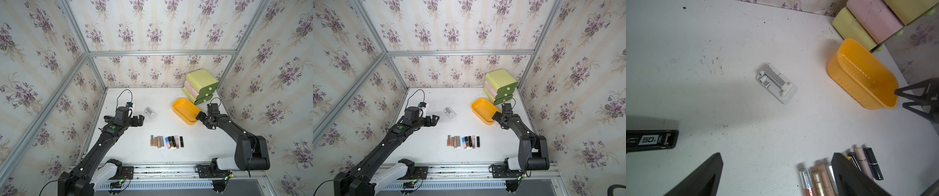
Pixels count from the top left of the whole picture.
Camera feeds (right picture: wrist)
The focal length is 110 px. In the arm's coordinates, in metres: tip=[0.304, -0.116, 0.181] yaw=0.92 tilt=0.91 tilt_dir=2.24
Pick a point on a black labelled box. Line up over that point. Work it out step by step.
Black labelled box: pixel (651, 141)
Going straight down, the gripper lands at: (757, 151)
Error right in the image ≈ -0.173 m
Error up in the image ≈ 0.018 m
Image right, in the arm's axes = (cos(yaw), sin(yaw)) = (cos(0.92), sin(0.92)) = (0.606, 0.796)
Image up, in the arm's axes = (-sin(yaw), cos(yaw)) = (-0.796, 0.606)
Move = error right × image right + error up × image up = -0.173 × (0.606, 0.796) + 0.018 × (-0.796, 0.606) = (-0.119, -0.127) m
New position = tip + move = (0.304, -0.116) + (-0.119, -0.127) = (0.185, -0.243) m
Distance to move = √((-0.119)² + (-0.127)²) = 0.174 m
Lined up before the move (within 0.02 m)? 0.174 ≥ 0.02, so no
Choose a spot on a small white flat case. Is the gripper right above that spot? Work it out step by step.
Small white flat case: pixel (776, 83)
Going straight down, the gripper lands at: (757, 151)
Error right in the image ≈ 0.035 m
Error up in the image ≈ 0.154 m
Image right, in the arm's axes = (cos(yaw), sin(yaw)) = (cos(0.92), sin(0.92)) = (0.606, 0.796)
Image up, in the arm's axes = (-sin(yaw), cos(yaw)) = (-0.796, 0.606)
Move = error right × image right + error up × image up = 0.035 × (0.606, 0.796) + 0.154 × (-0.796, 0.606) = (-0.101, 0.121) m
New position = tip + move = (0.304, -0.116) + (-0.101, 0.121) = (0.203, 0.005) m
Distance to move = √((-0.101)² + 0.121²) = 0.158 m
Lined up (within 0.02 m)? 0.158 ≥ 0.02, so no
